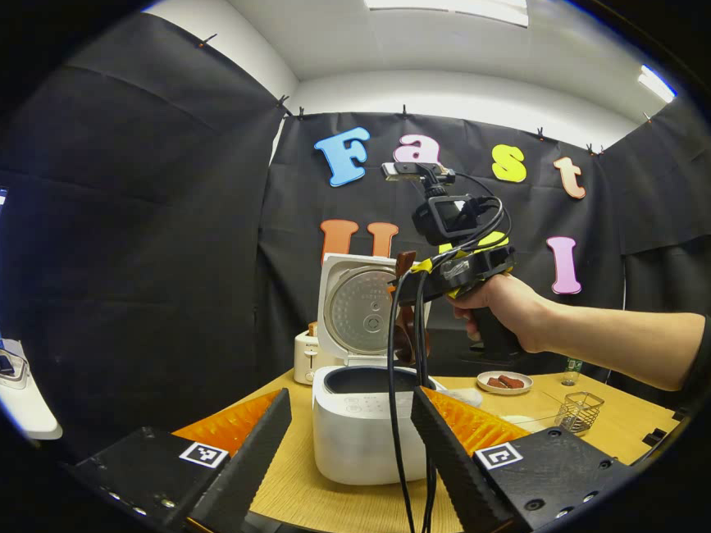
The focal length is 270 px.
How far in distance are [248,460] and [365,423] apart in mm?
198

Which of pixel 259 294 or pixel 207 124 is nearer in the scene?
pixel 207 124

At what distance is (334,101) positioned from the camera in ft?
5.17

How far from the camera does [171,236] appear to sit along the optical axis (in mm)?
673

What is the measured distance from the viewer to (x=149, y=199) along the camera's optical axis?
582 millimetres

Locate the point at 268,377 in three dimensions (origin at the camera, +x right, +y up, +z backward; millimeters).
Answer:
(-371, -529, -973)

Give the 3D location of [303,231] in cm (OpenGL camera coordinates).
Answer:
(-21.0, 16.2, -104.3)

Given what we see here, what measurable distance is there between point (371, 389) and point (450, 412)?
426mm

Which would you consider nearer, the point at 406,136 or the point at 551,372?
the point at 551,372

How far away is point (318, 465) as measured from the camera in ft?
0.84

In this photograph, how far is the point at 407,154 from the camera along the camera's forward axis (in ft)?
3.46

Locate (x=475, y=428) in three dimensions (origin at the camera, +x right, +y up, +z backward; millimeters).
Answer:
(53, -81, -86)

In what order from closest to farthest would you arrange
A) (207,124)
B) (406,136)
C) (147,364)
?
(147,364)
(207,124)
(406,136)

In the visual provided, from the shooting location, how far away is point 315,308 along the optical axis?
98.3 cm

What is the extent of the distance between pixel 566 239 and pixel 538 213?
0.621 ft

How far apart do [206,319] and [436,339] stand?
33.41 inches

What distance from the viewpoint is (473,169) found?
100.8cm

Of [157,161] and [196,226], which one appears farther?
[196,226]

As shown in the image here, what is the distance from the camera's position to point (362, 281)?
0.50m

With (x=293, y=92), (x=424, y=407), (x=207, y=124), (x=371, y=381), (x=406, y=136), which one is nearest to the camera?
(x=424, y=407)

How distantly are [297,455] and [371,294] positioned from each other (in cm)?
37.3

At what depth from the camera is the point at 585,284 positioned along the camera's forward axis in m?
0.83

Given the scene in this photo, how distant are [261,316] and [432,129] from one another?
1.23 m
